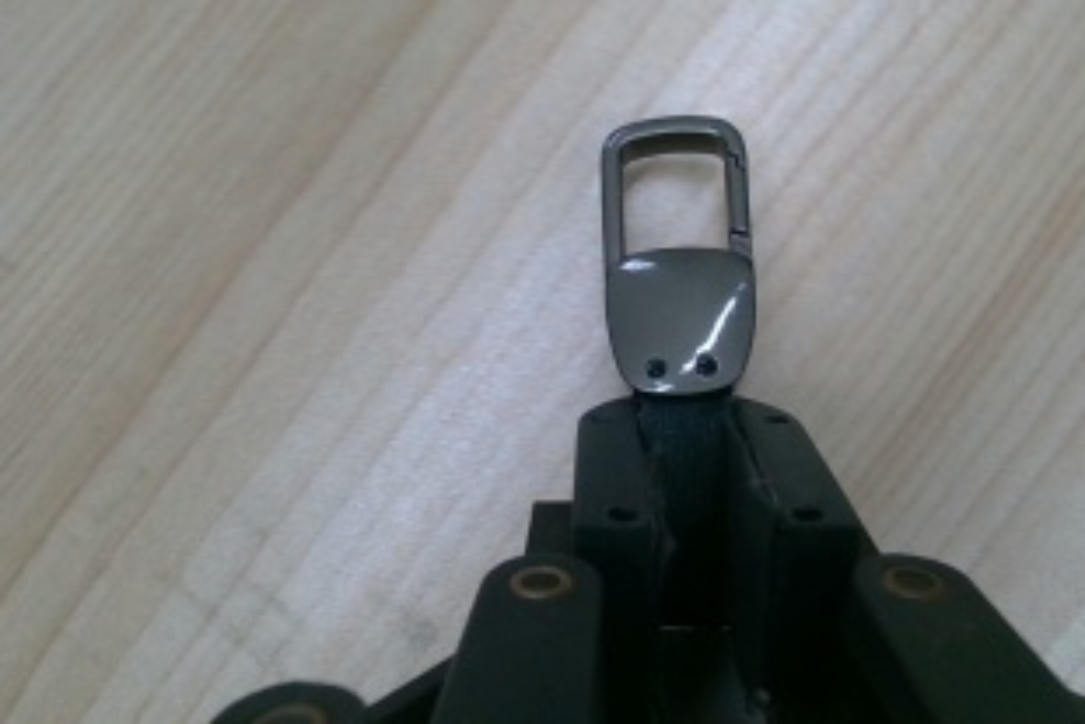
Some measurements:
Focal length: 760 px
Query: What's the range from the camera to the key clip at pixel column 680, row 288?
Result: Approx. 3.6 inches
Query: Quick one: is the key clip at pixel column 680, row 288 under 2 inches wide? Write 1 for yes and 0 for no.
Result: 1
